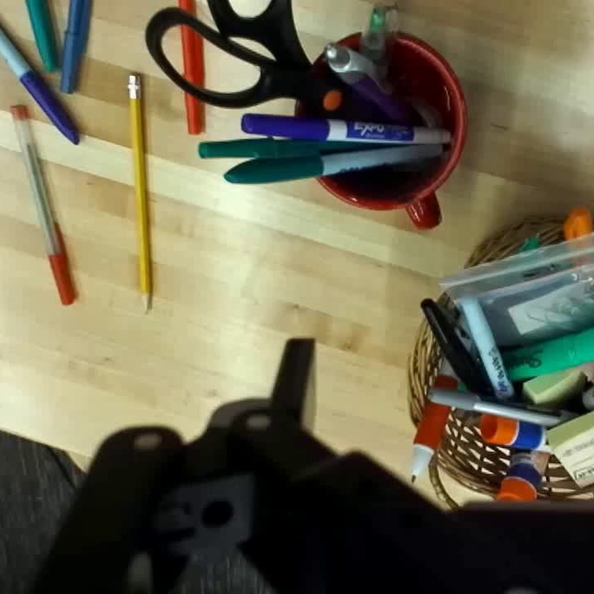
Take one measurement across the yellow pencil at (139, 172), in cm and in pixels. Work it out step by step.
True size ≈ 17.2 cm
Edge pixels: (134, 74), (148, 310)
Apparent size = √((148 - 134)² + (310 - 74)²) = 236 px
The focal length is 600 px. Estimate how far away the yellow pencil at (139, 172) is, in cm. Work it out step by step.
Depth = focal length × true size / apparent size = 600 × 17.2 / 236 = 43.7 cm
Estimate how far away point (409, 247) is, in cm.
42.2
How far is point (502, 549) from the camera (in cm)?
7.5
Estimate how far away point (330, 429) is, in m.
0.488
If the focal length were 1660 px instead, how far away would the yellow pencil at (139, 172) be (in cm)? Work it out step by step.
Depth = focal length × true size / apparent size = 1660 × 17.2 / 236 = 121.0 cm
